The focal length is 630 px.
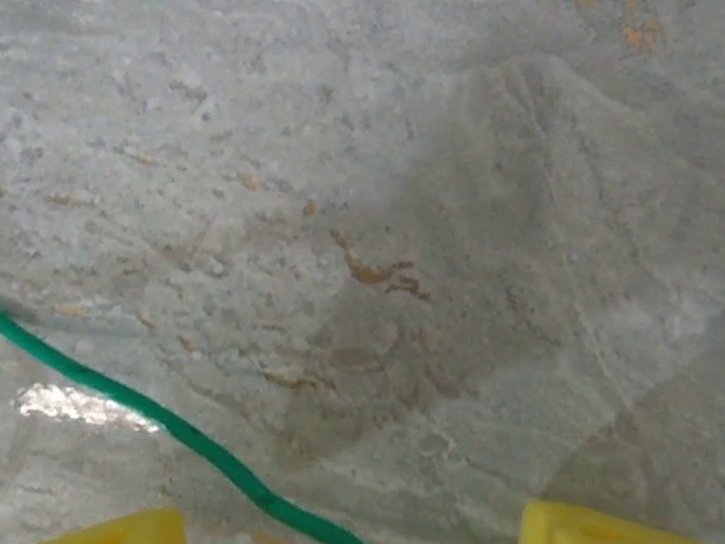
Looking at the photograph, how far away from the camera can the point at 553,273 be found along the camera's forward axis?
0.086 meters

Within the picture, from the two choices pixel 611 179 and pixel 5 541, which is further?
pixel 5 541

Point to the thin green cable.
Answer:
(150, 410)

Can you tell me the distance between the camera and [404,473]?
3.69 inches

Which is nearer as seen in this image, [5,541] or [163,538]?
[163,538]

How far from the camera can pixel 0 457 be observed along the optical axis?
101mm

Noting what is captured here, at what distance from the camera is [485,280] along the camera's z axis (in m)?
0.087

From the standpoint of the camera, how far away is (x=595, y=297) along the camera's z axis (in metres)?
0.086

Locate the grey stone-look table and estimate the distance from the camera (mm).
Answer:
(473,152), 85 mm

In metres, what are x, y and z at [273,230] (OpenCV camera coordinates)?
(-0.013, -0.006, 0.089)

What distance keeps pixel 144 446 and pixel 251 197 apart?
43 millimetres

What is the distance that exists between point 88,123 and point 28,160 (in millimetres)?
11

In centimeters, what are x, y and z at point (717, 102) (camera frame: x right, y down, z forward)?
(4.5, -2.1, 8.0)

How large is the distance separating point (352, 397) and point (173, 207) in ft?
0.125

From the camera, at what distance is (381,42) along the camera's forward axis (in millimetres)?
84

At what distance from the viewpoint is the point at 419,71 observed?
84 mm

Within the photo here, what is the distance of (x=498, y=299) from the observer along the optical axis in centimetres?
8.8

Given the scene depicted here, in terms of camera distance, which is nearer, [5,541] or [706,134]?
[706,134]
